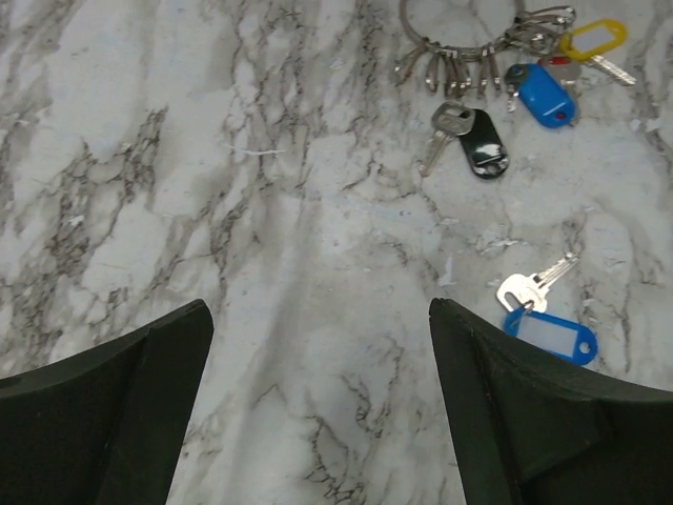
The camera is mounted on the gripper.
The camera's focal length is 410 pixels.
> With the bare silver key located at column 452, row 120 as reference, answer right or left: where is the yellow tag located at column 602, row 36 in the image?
right
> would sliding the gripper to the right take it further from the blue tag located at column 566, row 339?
no
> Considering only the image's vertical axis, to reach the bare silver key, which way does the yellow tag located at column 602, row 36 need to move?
down
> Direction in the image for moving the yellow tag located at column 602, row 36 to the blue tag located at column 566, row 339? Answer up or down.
down
